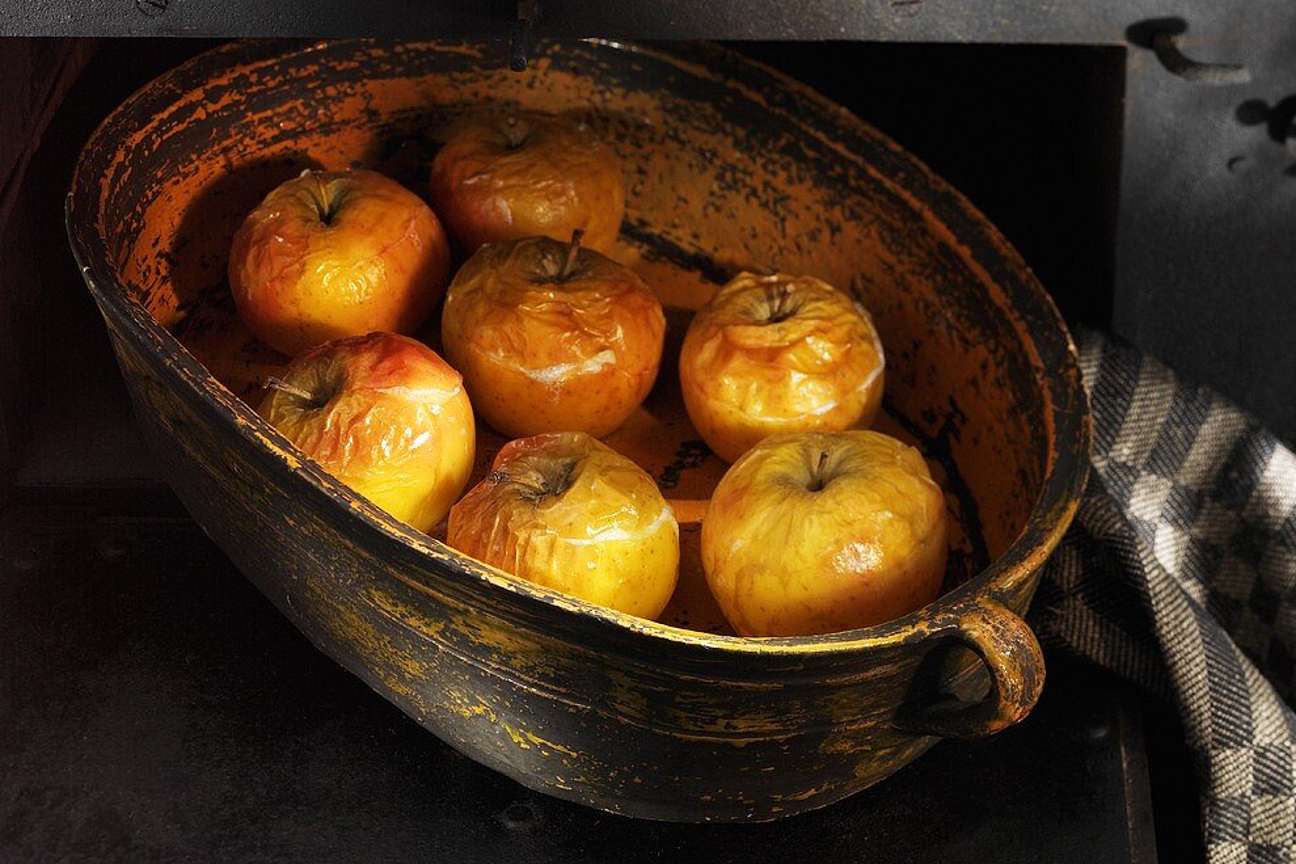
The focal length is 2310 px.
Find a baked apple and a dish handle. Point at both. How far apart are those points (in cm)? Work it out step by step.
Baked apple: pixel (824, 535), depth ≈ 71.7 cm
Dish handle: pixel (999, 664), depth ≈ 66.1 cm
Difference in the image plane ≈ 5.7 cm
Depth difference = 71.7 - 66.1 = 5.6 cm
Straight-line distance = √(difference in the image plane² + depth difference²) = √(5.7² + 5.6²) = 8.0 cm
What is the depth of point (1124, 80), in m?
0.789
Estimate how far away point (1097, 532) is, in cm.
82.1
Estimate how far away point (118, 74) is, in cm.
97.3
